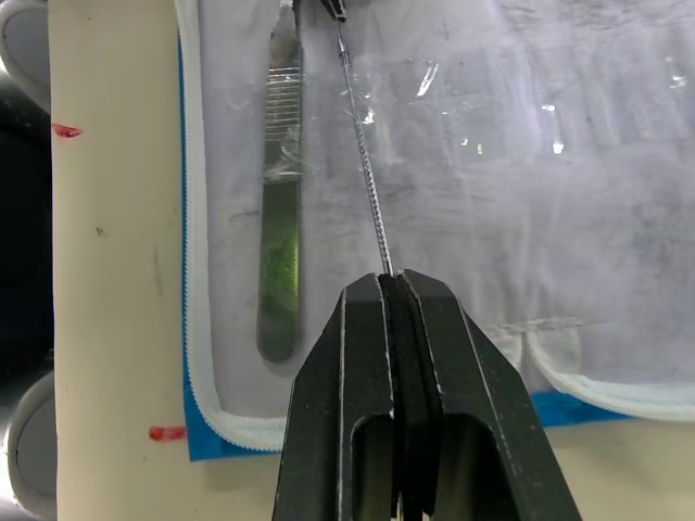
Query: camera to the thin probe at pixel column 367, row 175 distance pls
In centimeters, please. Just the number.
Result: 12.3
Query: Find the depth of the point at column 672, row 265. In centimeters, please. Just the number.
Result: 11.2
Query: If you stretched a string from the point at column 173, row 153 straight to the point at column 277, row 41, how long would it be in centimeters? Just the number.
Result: 4.6
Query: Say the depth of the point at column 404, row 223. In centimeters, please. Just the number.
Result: 12.0
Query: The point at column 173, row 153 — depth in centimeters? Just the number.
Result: 12.8
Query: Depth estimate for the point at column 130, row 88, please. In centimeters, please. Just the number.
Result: 13.0
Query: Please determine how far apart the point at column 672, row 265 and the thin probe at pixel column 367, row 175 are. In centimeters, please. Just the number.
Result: 8.5
